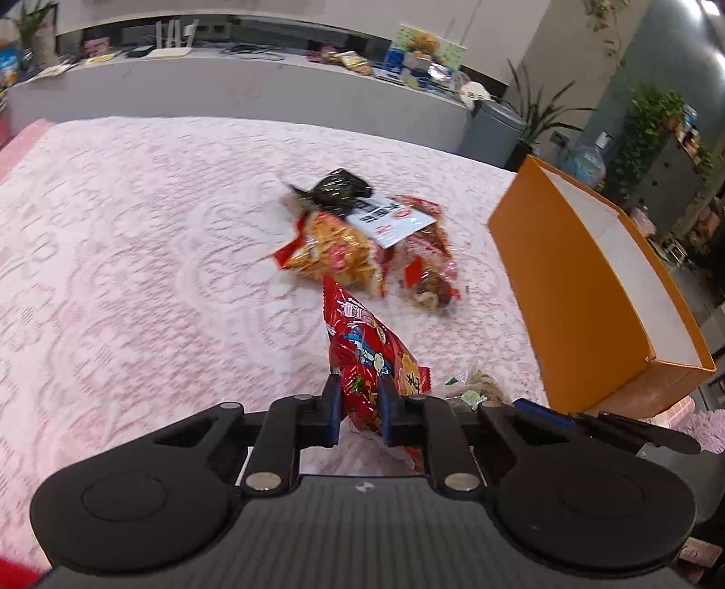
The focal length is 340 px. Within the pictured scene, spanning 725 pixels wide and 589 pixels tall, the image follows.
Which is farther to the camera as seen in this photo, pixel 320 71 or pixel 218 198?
pixel 320 71

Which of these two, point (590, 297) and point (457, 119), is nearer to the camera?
point (590, 297)

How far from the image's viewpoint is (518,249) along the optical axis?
354 millimetres

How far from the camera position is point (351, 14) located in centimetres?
113.9

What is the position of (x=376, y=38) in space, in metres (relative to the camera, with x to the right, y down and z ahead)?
(0.066, -1.296, 1.287)

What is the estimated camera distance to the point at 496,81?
148.0cm

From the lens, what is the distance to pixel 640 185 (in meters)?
1.753

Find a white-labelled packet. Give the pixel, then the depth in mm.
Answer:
(390,218), 292 mm

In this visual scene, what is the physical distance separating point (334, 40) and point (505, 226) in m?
1.523

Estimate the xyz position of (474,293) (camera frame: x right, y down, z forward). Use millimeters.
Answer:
(113, -10, 330)

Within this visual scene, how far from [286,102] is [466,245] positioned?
1267 millimetres

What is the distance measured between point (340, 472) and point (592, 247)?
268 mm

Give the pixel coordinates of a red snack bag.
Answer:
(367, 358)

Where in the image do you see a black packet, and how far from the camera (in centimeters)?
(338,188), 29.6 centimeters

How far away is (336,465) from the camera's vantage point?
0.625ft

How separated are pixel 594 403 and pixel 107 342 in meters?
0.369

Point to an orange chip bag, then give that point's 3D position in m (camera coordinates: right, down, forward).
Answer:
(331, 254), at (-0.024, -0.037, 0.257)

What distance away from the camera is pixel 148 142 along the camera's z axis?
13.73 inches

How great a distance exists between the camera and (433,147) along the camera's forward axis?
153.9 cm

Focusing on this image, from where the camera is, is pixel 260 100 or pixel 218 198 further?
pixel 260 100

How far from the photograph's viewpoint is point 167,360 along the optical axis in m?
0.198
